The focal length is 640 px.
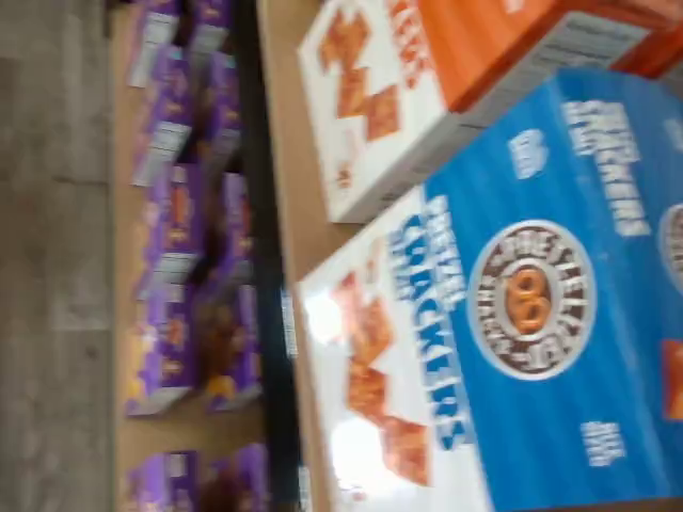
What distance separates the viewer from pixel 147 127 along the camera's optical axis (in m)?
0.99

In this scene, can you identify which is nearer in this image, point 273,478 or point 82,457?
point 273,478

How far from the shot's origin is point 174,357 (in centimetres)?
80.7

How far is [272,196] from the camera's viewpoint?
44.0cm

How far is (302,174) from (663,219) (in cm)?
26.0

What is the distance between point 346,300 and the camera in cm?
34.3

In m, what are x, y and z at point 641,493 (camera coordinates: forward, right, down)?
(0.189, 0.085, 0.066)

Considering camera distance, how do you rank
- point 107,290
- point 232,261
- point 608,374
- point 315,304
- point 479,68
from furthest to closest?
1. point 107,290
2. point 232,261
3. point 315,304
4. point 479,68
5. point 608,374

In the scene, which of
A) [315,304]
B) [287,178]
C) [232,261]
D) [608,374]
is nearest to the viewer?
[608,374]

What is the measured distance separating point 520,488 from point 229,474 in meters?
0.71

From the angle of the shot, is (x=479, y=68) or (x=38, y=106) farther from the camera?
(x=38, y=106)

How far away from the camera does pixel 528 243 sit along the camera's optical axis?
9.19 inches

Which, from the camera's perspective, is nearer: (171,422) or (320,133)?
(320,133)

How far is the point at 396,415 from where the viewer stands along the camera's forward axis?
29.9 cm

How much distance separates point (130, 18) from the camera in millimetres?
1281

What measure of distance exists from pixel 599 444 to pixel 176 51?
934 mm

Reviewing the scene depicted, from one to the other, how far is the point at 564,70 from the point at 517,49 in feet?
0.21

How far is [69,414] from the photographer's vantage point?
0.98 meters

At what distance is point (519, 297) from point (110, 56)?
1226 millimetres

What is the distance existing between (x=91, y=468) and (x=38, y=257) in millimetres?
348

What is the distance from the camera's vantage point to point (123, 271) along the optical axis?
1.03m

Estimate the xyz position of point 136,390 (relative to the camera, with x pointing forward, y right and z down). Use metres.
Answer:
(0.881, -0.292, 0.168)

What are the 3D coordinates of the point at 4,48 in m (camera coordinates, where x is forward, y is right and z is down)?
(1.167, -0.624, -0.396)
